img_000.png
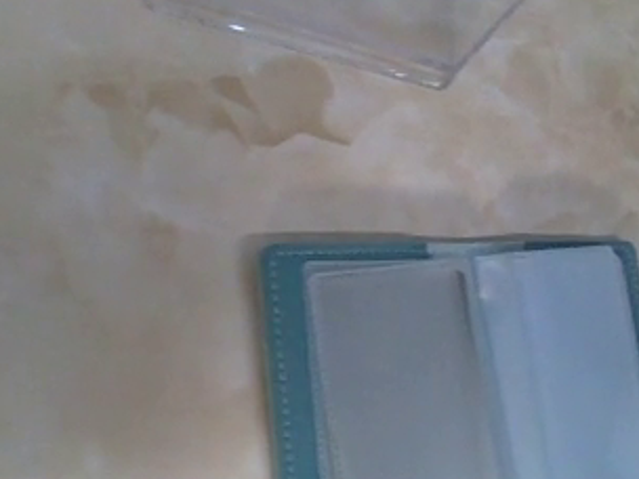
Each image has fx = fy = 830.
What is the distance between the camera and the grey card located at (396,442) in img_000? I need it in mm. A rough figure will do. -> 226
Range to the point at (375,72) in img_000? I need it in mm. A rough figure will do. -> 260
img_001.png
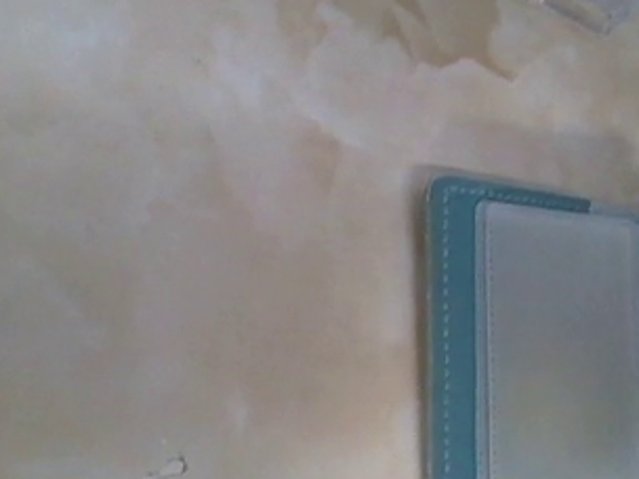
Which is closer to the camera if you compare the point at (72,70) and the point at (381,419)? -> point at (72,70)
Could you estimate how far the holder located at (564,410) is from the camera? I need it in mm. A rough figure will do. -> 200
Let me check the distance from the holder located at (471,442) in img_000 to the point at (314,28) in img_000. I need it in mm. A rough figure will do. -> 130
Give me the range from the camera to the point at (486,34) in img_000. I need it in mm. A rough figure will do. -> 293
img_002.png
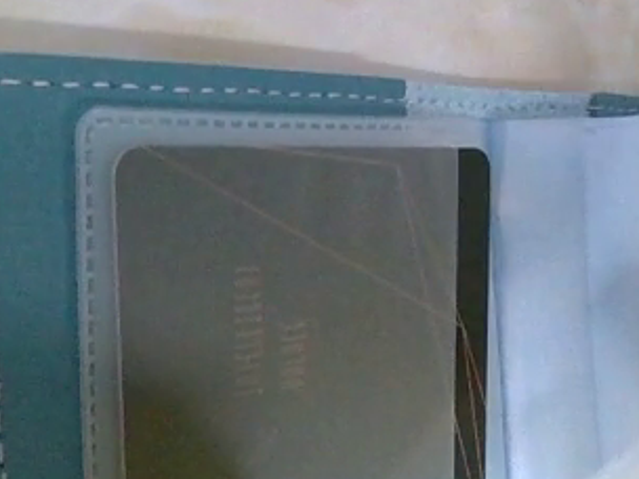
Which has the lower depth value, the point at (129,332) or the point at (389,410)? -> point at (129,332)
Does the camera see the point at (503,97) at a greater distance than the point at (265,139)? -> Yep
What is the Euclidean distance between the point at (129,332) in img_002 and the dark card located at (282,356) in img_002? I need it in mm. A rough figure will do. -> 20
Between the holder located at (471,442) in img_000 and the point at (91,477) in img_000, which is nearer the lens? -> point at (91,477) in img_000
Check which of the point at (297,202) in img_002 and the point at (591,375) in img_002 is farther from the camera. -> point at (591,375) in img_002
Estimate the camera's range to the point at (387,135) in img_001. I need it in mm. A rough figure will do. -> 189
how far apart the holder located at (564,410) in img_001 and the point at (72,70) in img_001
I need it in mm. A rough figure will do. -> 136
